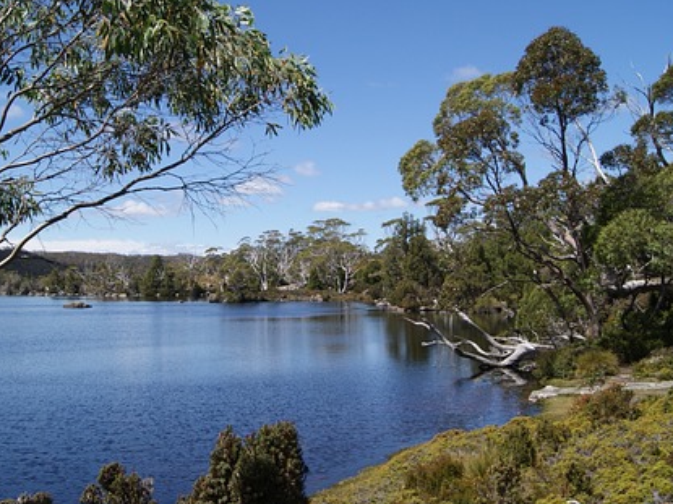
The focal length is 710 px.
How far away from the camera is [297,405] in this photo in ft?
79.8

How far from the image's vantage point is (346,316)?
68.9 m

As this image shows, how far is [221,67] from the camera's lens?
604 centimetres

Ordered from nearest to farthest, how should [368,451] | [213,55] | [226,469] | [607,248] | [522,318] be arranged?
[213,55]
[226,469]
[368,451]
[607,248]
[522,318]

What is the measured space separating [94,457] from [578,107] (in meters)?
18.7

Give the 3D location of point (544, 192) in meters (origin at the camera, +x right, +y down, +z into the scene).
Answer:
(6.68, -1.96, 23.79)

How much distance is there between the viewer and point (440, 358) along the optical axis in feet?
118

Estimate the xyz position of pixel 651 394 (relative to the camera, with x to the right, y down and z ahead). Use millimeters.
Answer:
(6948, 3157, 16698)

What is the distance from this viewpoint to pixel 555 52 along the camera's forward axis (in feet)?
79.3

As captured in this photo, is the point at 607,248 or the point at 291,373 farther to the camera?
the point at 291,373

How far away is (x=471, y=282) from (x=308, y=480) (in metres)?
33.1

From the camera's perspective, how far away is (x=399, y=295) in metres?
76.4

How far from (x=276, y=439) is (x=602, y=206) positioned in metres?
19.9

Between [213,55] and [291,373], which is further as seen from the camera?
[291,373]

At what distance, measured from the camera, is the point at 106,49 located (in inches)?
219

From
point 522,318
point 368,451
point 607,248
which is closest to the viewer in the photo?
point 368,451

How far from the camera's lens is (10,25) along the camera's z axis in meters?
6.14

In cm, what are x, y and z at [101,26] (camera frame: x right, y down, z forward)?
(-191, -184, 561)

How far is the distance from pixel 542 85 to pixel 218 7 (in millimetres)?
20268

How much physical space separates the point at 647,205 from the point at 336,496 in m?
16.2

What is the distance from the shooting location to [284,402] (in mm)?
25030

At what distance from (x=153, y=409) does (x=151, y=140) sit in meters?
18.7

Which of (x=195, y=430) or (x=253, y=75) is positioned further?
(x=195, y=430)
